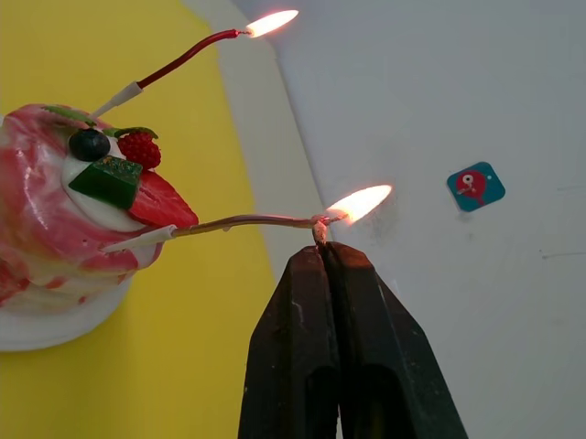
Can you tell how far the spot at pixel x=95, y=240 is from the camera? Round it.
Roughly 14 cm.
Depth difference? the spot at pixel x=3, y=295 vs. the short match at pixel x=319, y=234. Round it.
It's 6 cm deeper.
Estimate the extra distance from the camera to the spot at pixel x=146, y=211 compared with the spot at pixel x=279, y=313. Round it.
Estimated 8 cm.
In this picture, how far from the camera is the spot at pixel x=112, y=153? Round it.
Maybe 16 cm.
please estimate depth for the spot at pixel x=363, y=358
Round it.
Estimated at 6 cm.
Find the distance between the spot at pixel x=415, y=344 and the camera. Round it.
6 cm from the camera.
